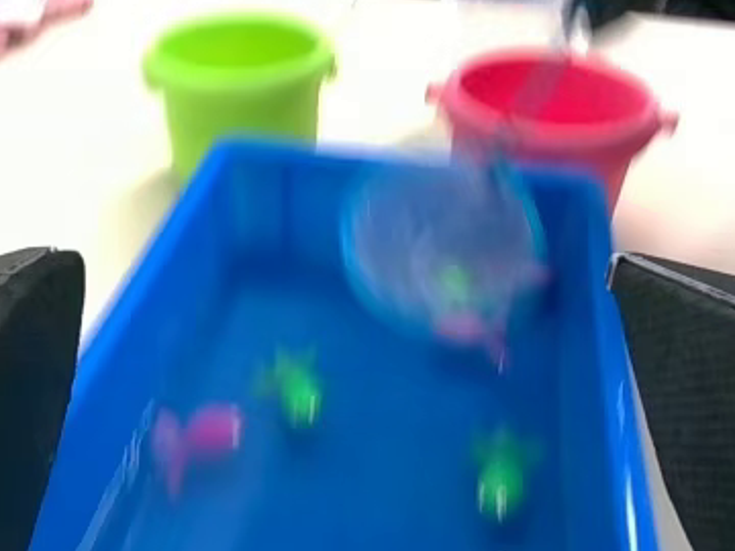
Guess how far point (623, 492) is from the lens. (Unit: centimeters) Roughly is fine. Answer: 24
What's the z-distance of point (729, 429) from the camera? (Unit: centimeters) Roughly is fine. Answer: 8
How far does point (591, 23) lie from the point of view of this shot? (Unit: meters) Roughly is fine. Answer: 0.35
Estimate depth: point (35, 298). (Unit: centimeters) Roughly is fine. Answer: 8
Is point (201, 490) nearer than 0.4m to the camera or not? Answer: yes
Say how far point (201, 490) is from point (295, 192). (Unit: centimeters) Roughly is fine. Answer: 16
